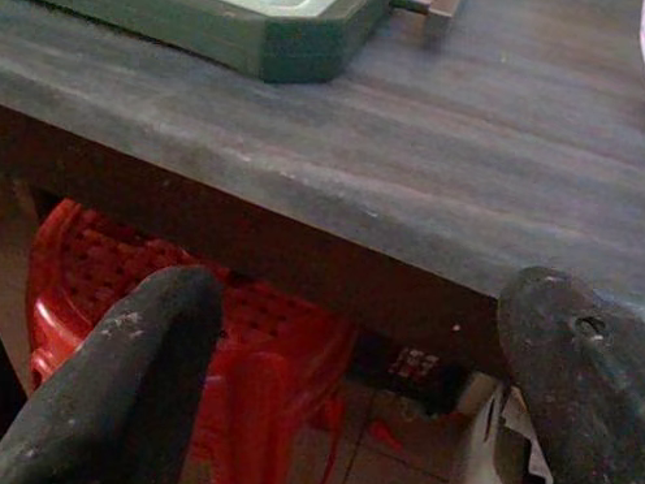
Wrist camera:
What distance is point (167, 11) from the camera at? Tell me briefly. -> About 18.1 cm from the camera.
Give me the depth of point (284, 52). Tell me briefly. -> Around 18.1 cm.
Which of the two, point (466, 53) or point (226, 475), is further from the camera? Tell me briefly. -> I'd go with point (226, 475).
What distance separates point (284, 52) from point (226, 475)? Tell me briefly. -> Just about 42.3 cm.
Which one is closer to the lens, point (281, 139) or point (390, 91), in this image? Tell me briefly. -> Point (281, 139) is closer to the camera.
Camera-to-point (288, 5) range? Tell me briefly. -> I'd estimate 18.3 cm.
How distant is point (281, 139) from point (288, 5)? Tell me briefly. -> It comes to 5.2 cm.
